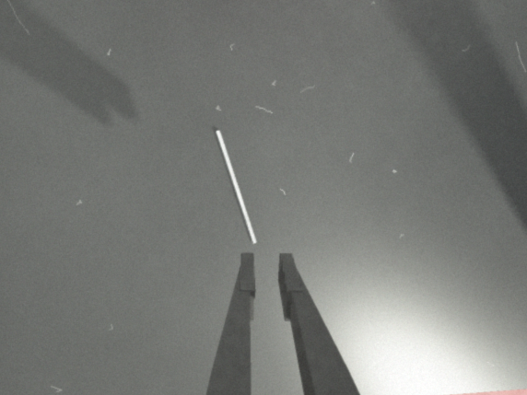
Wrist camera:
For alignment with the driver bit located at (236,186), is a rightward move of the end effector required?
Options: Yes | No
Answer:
No
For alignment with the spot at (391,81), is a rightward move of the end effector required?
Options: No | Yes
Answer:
Yes
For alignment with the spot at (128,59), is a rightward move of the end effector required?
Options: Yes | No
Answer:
No
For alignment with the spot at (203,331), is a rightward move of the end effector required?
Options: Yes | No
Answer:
No
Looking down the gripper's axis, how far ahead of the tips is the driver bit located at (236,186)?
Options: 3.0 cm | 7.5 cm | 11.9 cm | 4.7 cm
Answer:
7.5 cm
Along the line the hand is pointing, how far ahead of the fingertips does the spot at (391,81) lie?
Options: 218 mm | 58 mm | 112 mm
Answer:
112 mm
